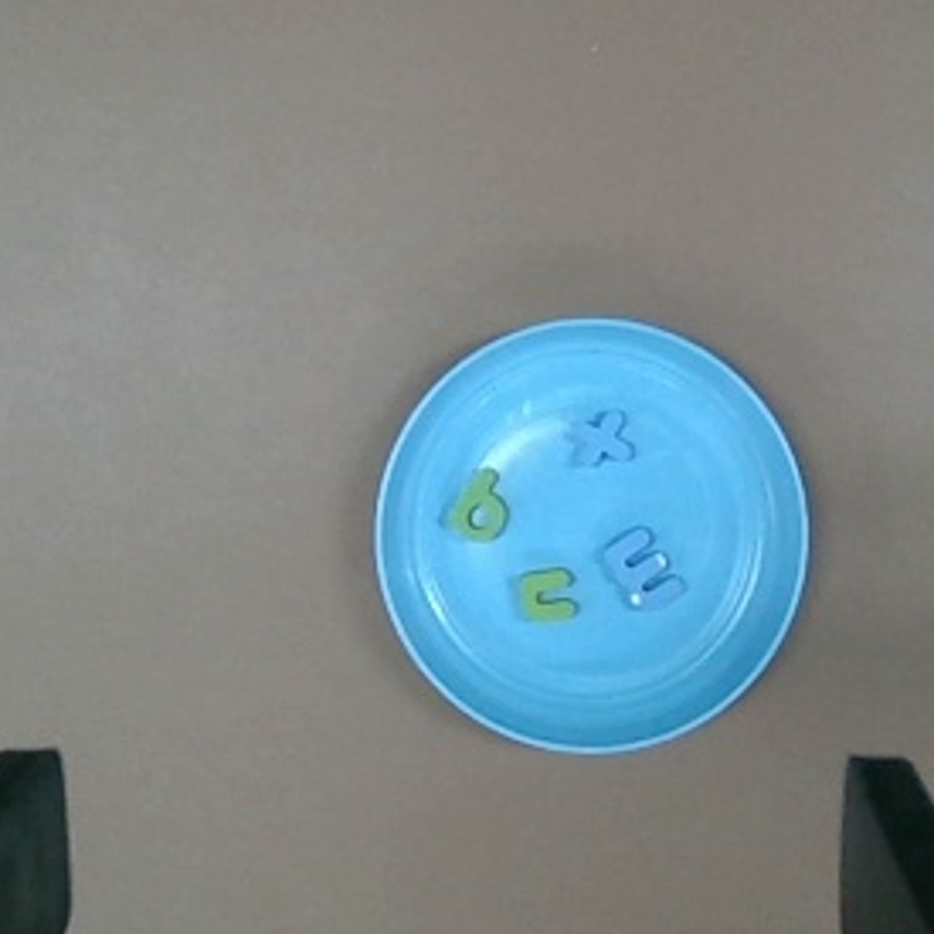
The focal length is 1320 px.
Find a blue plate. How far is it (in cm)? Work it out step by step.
Position in the image: (589, 507)
Opposite edges: (592, 320), (592, 752)
Apparent size = 752 - 320 = 432 px
Real size: about 19.9 cm
Depth = focal length * real size / apparent size = 1320 * 19.9 / 432 = 60.8 cm
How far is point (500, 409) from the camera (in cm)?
62.7
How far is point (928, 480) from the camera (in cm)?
63.9
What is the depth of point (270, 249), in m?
0.636
